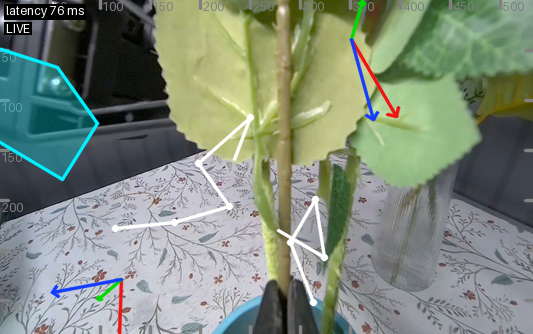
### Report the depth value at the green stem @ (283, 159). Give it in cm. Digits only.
8

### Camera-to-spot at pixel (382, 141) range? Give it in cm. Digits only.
7

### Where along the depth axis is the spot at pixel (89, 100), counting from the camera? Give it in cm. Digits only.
10

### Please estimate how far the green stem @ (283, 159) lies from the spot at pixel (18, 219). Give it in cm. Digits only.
66

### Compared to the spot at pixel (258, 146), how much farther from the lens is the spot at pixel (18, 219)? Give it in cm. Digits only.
46

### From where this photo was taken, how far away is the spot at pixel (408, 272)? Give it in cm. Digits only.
35

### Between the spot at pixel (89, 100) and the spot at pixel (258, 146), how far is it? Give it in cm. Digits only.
6

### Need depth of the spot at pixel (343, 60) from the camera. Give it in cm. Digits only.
7

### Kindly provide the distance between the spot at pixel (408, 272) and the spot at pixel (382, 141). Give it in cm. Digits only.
35

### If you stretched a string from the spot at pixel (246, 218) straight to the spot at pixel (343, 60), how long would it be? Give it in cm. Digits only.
44

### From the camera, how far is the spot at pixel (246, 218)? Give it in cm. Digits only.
50

